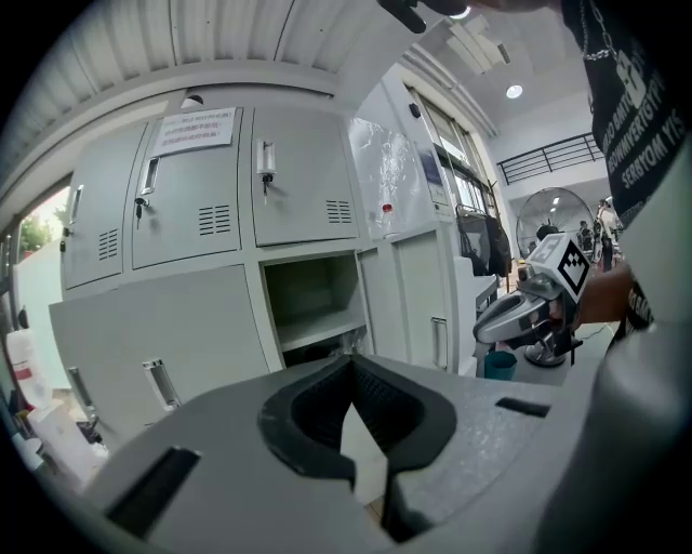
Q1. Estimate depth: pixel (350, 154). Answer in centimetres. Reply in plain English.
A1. From the viewpoint of this photo, pixel (350, 154) is 43.5 cm away.

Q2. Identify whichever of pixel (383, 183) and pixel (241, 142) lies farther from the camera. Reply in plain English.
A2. Of pixel (383, 183) and pixel (241, 142), the one with the larger depth is pixel (383, 183).

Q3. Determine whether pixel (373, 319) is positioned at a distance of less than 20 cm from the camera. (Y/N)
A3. N

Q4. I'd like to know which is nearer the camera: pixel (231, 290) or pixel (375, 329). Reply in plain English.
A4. Comparing pixel (231, 290) and pixel (375, 329), the smaller distance from the camera belongs to pixel (231, 290).

